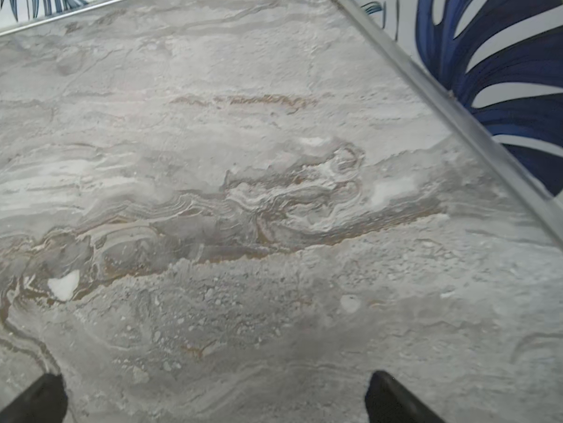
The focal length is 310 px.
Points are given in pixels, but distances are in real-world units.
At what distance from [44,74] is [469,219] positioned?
1.252 feet

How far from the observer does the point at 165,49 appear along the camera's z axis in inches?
11.91

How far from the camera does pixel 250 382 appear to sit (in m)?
0.168

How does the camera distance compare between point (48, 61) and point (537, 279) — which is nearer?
point (537, 279)

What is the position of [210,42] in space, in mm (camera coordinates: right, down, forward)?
(-74, -160, 311)

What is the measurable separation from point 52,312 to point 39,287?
0.020 m

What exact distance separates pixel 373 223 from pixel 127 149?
193 millimetres

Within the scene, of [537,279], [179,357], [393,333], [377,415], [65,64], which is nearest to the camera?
[377,415]

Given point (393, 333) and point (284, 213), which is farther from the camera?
point (284, 213)

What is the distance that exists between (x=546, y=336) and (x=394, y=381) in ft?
0.474

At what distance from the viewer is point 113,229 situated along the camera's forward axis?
0.663 feet

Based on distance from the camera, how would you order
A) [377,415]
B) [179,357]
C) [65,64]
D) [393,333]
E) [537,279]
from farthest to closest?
[65,64]
[537,279]
[393,333]
[179,357]
[377,415]

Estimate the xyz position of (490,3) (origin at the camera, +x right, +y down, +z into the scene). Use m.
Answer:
(0.162, -0.155, 0.292)

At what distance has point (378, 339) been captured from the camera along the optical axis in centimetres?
18.7

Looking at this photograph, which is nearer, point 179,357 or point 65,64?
point 179,357

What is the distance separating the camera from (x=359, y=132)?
0.261m

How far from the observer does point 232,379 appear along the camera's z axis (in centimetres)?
16.8

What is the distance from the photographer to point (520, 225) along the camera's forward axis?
0.230 m

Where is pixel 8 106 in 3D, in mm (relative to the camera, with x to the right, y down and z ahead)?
(-259, -93, 251)

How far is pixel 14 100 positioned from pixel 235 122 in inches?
8.55

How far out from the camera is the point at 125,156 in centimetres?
23.4

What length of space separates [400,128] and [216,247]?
0.167m

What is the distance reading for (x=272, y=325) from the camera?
18.4 cm
